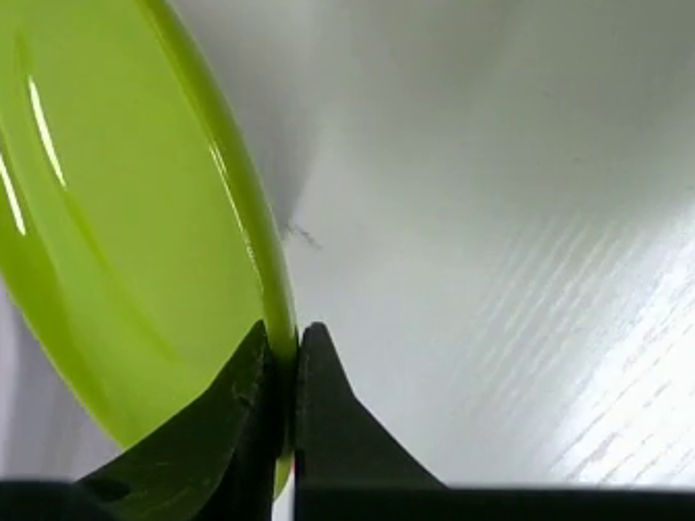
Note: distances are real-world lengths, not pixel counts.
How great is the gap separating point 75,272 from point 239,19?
132 mm

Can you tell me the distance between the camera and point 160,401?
20.9cm

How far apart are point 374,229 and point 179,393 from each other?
0.356 feet

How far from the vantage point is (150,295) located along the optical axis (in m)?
0.205

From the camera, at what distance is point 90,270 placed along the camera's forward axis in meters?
0.219

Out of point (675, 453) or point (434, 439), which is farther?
point (434, 439)

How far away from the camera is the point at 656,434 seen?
0.236 meters

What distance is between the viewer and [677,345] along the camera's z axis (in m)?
0.225

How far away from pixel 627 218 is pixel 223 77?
0.562 ft

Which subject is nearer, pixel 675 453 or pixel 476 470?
pixel 675 453

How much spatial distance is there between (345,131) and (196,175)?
12.3 centimetres

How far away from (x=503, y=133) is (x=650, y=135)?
45mm

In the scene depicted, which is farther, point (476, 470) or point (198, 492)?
point (476, 470)

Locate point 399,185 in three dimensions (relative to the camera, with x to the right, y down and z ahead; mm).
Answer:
(17, -25, 276)

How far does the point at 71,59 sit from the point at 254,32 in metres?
0.128

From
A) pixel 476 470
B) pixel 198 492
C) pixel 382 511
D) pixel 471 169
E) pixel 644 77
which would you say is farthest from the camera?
pixel 476 470

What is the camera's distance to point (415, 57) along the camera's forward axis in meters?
0.259

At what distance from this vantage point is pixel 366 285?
11.73 inches

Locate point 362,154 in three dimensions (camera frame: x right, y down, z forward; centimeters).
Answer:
(0.5, -3.7, 28.4)

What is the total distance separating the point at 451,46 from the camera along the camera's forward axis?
24.9 centimetres

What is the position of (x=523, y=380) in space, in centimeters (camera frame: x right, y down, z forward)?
(5.6, 3.8, 26.2)

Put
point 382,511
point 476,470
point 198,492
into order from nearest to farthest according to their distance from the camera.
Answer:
1. point 382,511
2. point 198,492
3. point 476,470

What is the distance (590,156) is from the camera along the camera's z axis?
228mm
